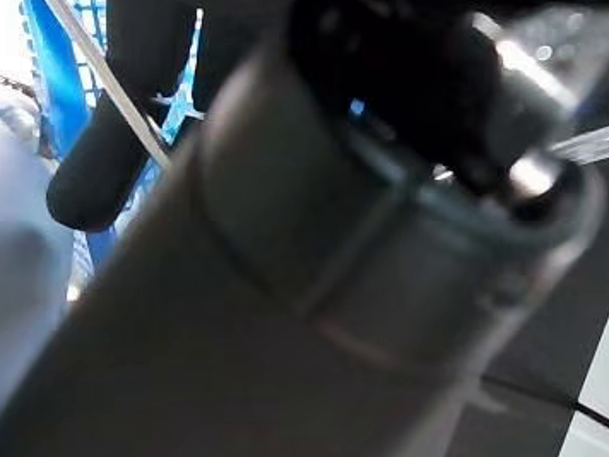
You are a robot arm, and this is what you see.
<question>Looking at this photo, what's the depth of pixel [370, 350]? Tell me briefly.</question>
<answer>5.2 cm, roughly.</answer>
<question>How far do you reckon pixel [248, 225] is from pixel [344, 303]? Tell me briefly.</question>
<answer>Roughly 1.2 cm in a straight line.</answer>
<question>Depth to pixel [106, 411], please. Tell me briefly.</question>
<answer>Roughly 5.7 cm from the viewpoint.</answer>
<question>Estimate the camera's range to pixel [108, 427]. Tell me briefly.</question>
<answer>Looks like 5.8 cm.</answer>
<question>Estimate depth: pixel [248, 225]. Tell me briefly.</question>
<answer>5.1 cm.</answer>
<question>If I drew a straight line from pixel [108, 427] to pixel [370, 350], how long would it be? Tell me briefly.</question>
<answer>Approximately 2.9 cm.</answer>
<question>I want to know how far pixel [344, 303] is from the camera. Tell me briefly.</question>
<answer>Looks like 5.0 cm.</answer>
